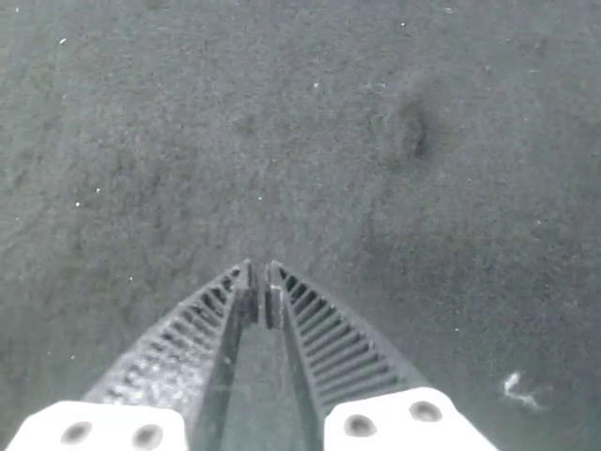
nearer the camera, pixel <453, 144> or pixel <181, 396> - pixel <181, 396>
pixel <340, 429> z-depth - 2.9 inches
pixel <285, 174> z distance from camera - 7.2 inches
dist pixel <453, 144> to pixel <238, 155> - 3.6 inches
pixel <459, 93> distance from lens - 7.1 inches
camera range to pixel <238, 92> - 7.7 inches
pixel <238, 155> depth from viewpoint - 7.4 inches
